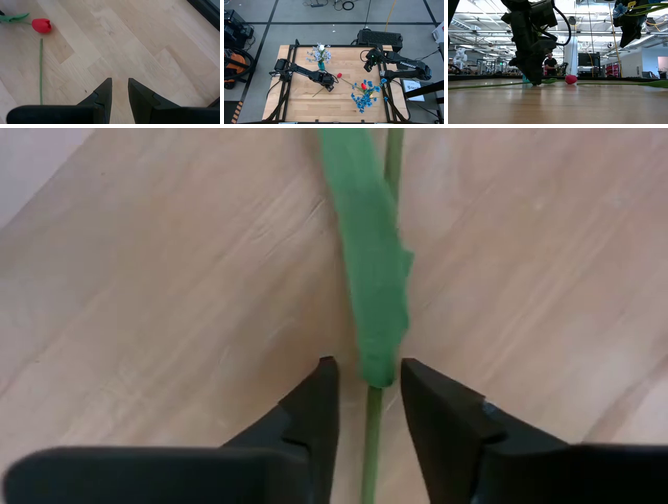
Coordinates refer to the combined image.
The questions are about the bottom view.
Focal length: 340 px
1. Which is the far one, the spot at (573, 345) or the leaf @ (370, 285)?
The spot at (573, 345)
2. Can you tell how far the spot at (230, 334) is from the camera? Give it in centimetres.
10.2 centimetres
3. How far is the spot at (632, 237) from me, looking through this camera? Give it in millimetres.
122 millimetres
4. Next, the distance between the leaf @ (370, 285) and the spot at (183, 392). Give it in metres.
0.065 metres
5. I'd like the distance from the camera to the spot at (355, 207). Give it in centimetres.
9.8 centimetres
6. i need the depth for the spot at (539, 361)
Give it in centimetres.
12.1 centimetres
